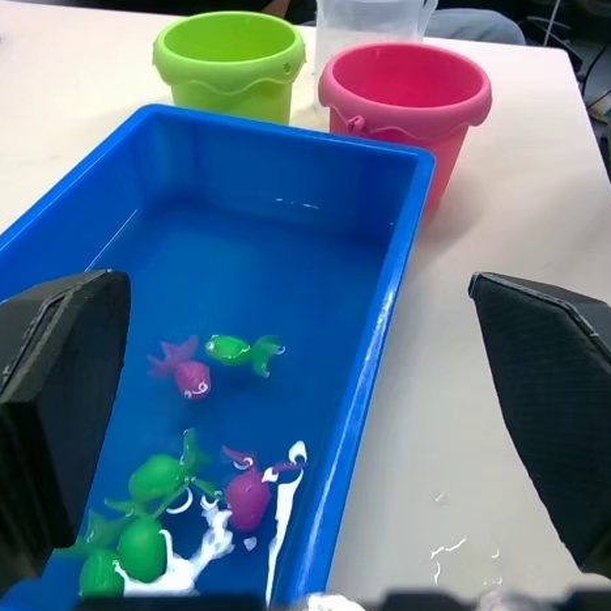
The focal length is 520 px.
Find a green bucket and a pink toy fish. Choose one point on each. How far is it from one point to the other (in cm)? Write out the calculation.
Green bucket: at (203, 68), depth ≈ 35.3 cm
Pink toy fish: at (191, 376), depth ≈ 26.0 cm
Difference in the image plane ≈ 20.0 cm
Depth difference = 35.3 − 26.0 = 9.3 cm
Total distance = √(difference in the image plane² + depth difference²) = √(20.0² + 9.3²) = 22.1 cm
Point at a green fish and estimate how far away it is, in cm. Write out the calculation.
Location: (226, 349)
Edge pixels: (210, 337), (270, 357)
Span in pixels = √((270 − 210)² + (357 − 337)²) = 63 px
Physical span ≈ 3.3 cm
Depth = focal length × physical span ÷ span in pixels = 520 × 3.3 ÷ 63 = 27.2 cm
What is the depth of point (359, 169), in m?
0.315
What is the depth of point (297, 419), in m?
0.250
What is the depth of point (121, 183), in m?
0.323
